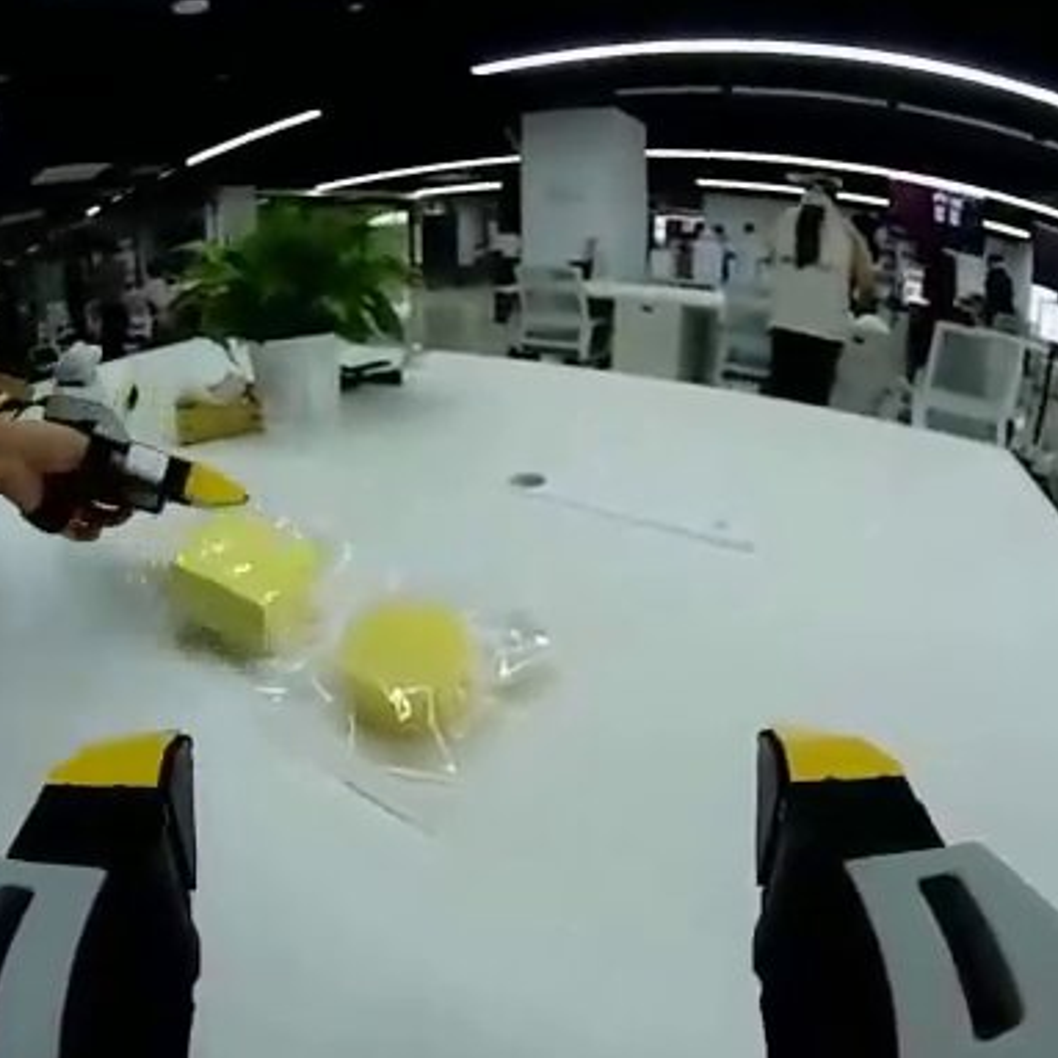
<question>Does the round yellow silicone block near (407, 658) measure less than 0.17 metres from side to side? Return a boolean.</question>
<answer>true</answer>
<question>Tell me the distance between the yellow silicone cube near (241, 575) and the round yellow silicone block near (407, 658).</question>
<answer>0.148 metres</answer>
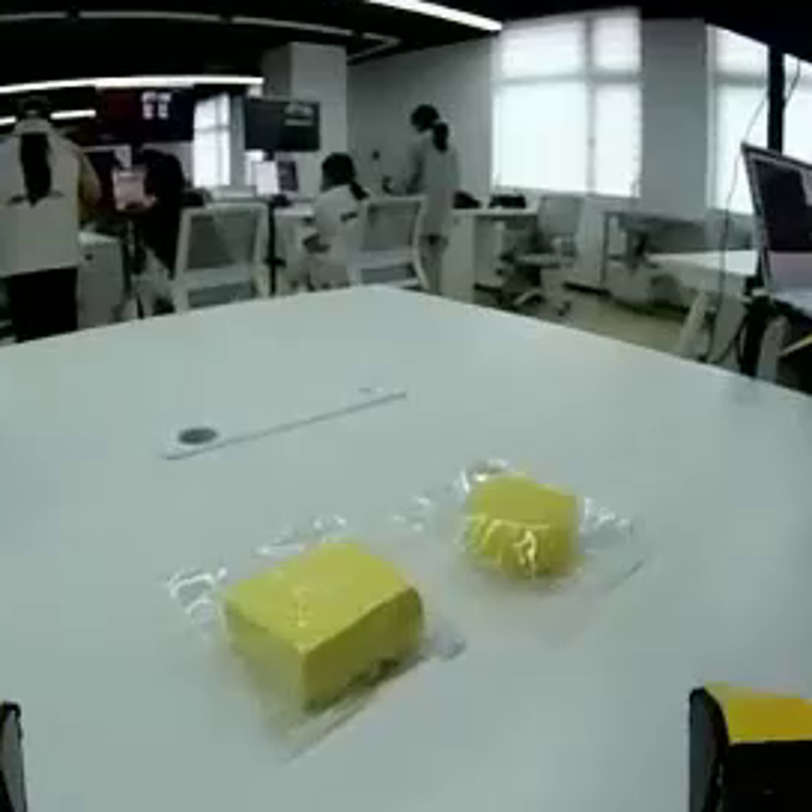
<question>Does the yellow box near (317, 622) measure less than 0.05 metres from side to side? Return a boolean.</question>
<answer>false</answer>
